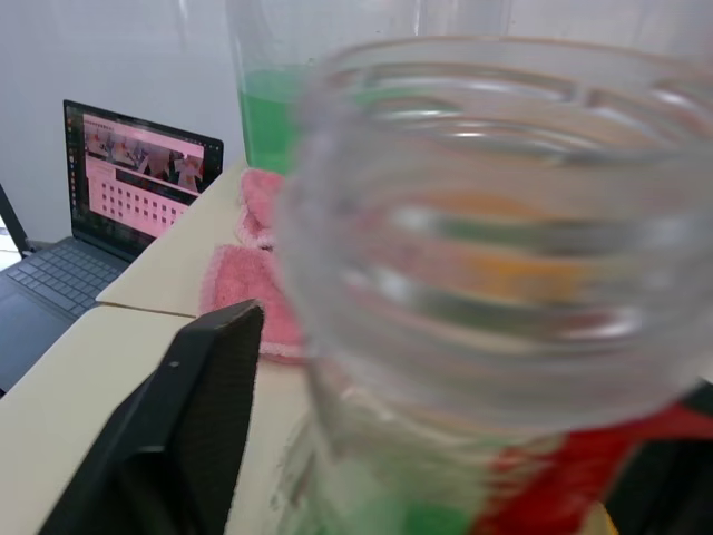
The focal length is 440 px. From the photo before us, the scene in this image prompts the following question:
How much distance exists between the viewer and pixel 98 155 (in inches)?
29.17

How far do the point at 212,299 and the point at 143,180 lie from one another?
1.756 ft

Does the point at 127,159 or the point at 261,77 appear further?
the point at 127,159

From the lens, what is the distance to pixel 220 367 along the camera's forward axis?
65 mm

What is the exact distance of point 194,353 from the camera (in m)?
0.063

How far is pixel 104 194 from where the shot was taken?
77.5 centimetres

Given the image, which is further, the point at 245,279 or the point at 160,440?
the point at 245,279

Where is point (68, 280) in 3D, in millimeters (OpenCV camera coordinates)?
(-504, 22, 766)

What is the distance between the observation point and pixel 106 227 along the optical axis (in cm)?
81.3

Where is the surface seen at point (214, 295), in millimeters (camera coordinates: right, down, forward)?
(-87, 17, 272)

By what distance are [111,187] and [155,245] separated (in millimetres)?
483

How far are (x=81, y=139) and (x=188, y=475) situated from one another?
858mm

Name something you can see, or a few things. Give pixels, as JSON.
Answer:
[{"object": "juice bottle", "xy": [490, 280]}]

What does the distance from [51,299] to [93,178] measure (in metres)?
0.220

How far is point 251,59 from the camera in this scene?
355 mm

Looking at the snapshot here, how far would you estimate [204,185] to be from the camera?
649mm

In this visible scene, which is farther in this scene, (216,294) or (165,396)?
(216,294)

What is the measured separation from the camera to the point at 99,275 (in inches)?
30.49
